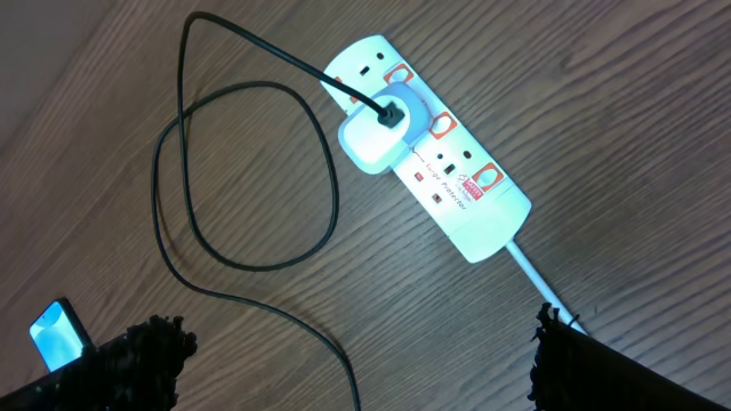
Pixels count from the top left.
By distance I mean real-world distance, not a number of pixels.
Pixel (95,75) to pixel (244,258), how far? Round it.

0.29 metres.

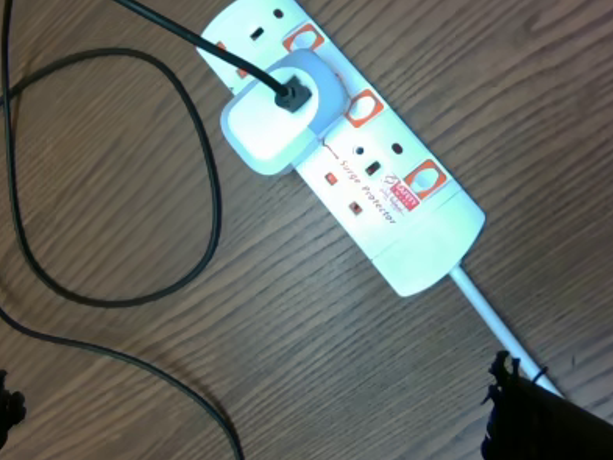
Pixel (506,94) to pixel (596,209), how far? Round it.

0.08 metres.

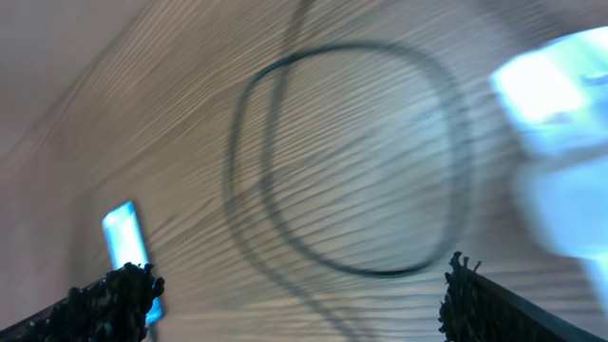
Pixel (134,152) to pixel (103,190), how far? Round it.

0.10 metres.

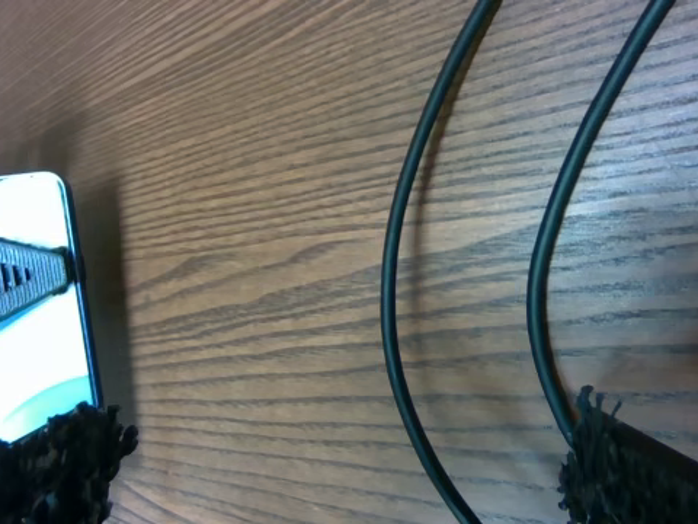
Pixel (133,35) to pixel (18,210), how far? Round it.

0.11 metres.

